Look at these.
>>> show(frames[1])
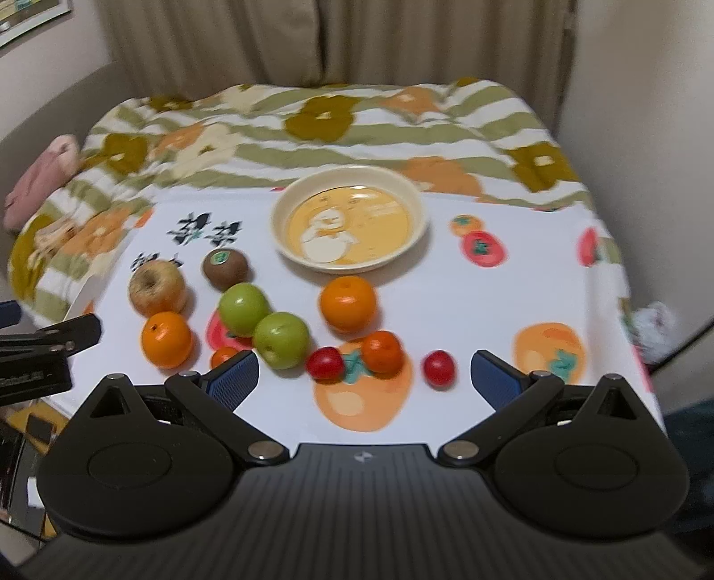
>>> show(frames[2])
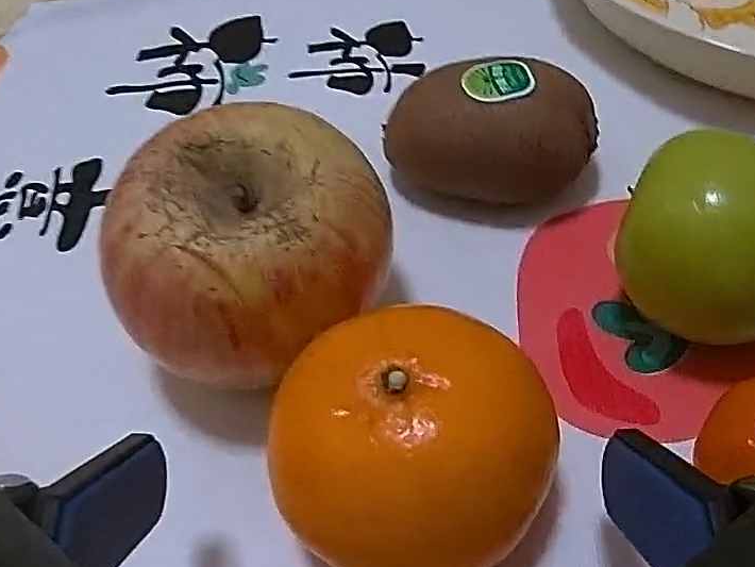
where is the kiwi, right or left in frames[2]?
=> right
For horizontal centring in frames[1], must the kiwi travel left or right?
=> right
